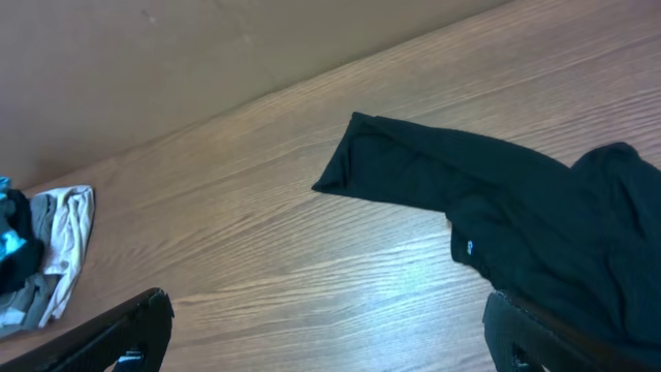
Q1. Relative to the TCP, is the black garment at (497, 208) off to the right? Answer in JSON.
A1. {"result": true}

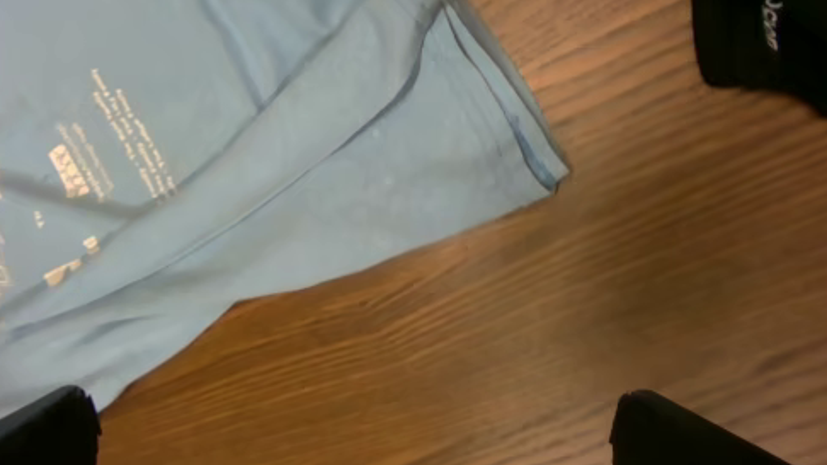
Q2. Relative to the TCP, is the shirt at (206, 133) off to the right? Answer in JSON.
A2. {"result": false}

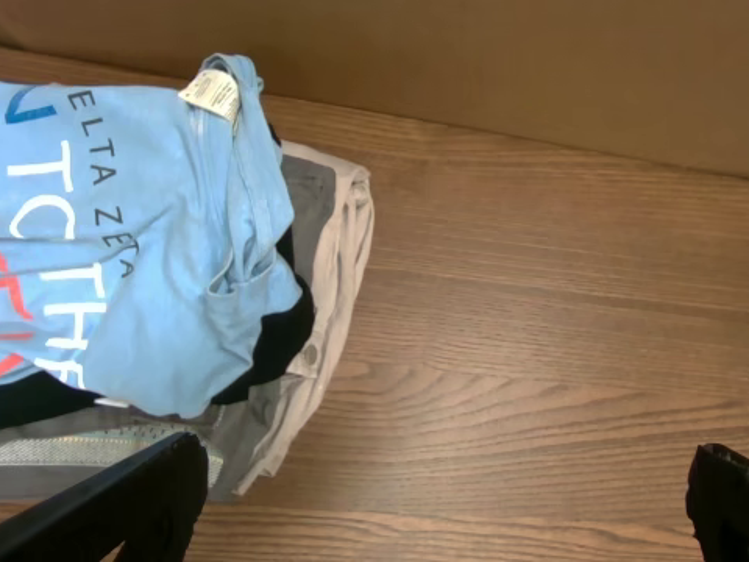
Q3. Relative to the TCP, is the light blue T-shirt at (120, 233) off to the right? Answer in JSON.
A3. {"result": false}

